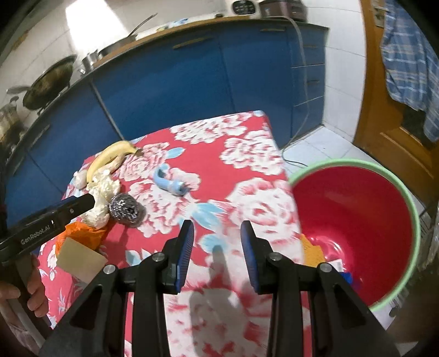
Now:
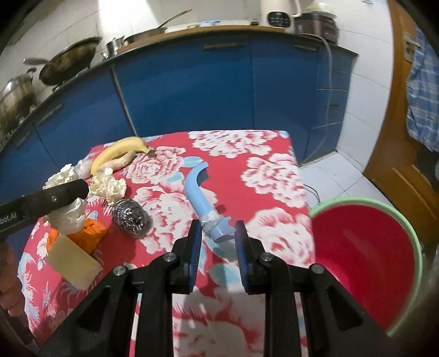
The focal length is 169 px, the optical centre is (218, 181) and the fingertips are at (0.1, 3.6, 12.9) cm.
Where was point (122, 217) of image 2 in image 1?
[118, 208]
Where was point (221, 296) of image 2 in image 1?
[212, 263]
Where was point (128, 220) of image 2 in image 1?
[123, 210]
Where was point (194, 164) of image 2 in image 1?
[177, 154]
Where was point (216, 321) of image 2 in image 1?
[212, 288]
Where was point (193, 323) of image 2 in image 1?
[191, 294]
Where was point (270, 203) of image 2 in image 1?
[249, 174]
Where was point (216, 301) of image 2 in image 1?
[209, 269]
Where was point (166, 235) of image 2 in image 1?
[159, 218]
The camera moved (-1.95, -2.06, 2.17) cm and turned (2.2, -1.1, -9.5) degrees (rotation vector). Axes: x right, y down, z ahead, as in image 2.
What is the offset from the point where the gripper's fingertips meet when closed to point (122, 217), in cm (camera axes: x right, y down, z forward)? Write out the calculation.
Match in image 1: (118, 208)
Lens distortion: too large to triangulate
Depth by eye ~ 17.0 cm
Right of the camera ~ -11.1 cm
Down from the camera ~ 4.1 cm
Offset = (right, down, depth) - fingertips = (-11.1, 4.1, 17.0) - (0.1, 3.6, 12.9) = (-11.2, 0.5, 4.1) cm
Between the fingers? no
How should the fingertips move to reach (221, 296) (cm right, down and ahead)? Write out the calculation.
Match in image 1: (212, 263)
Lens distortion: too large to triangulate
Depth by eye ~ 13.4 cm
Right of the camera ~ 0.2 cm
Down from the camera ~ 10.9 cm
Offset = (right, down, depth) - fingertips = (0.2, 10.9, 13.4) - (0.1, 3.6, 12.9) = (0.1, 7.3, 0.5) cm
Between the fingers? no
